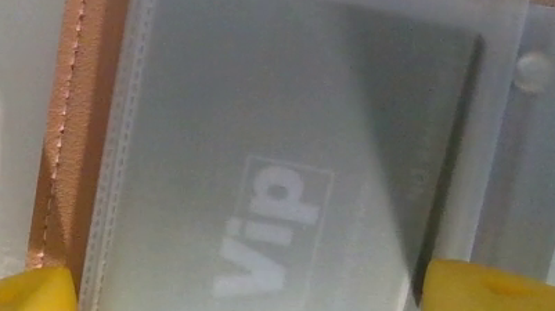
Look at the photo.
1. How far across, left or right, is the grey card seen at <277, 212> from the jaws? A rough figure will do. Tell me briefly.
5 millimetres right.
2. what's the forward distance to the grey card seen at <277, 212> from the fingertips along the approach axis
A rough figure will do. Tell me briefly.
The grey card seen at <277, 212> is 7 millimetres ahead.
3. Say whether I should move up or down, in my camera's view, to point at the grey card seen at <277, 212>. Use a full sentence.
Shift up, then it points at the grey card seen at <277, 212>.
